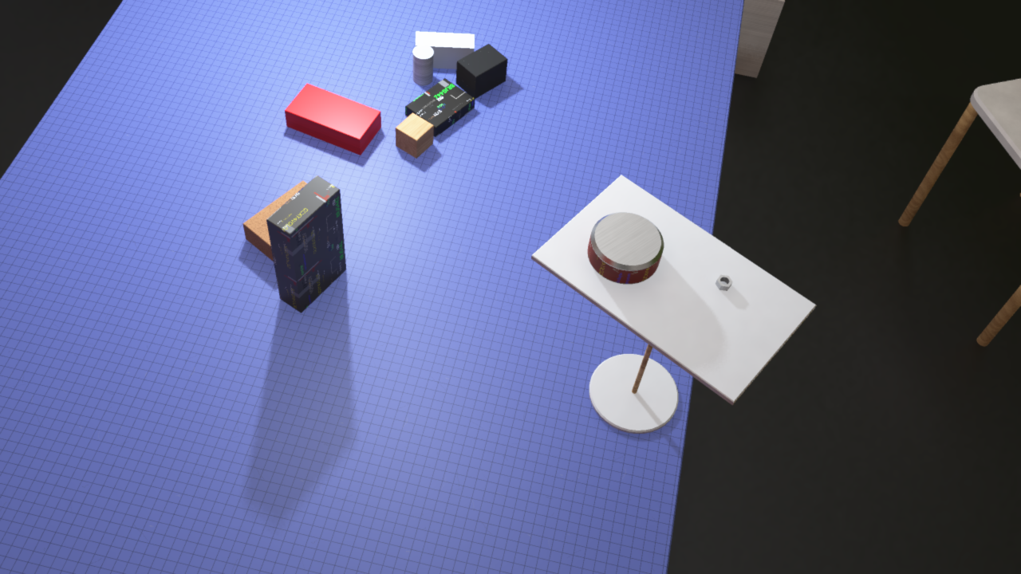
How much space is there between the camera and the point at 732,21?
6.253 feet

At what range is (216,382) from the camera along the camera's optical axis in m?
1.393

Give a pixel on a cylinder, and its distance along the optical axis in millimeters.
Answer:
(423, 64), 1709 millimeters

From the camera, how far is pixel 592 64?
5.933 feet

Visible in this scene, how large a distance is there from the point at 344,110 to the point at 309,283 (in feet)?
1.131

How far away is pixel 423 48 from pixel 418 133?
6.93 inches

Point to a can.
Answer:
[625,248]

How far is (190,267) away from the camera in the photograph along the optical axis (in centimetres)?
149.6

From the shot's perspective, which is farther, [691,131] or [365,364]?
[691,131]

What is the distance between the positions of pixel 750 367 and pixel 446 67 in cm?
85.6

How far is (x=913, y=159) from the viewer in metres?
2.874

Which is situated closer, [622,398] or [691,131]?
[622,398]

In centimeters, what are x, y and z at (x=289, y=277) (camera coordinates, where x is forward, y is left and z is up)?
(140.7, 29.6, 1.3)

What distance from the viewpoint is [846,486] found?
2.279 meters

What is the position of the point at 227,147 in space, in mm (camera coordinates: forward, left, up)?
(1633, 440, 217)

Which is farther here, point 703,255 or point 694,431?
point 694,431

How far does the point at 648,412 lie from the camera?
1.410 meters

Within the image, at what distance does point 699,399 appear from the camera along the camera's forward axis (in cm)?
237.6

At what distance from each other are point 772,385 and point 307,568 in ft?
4.719
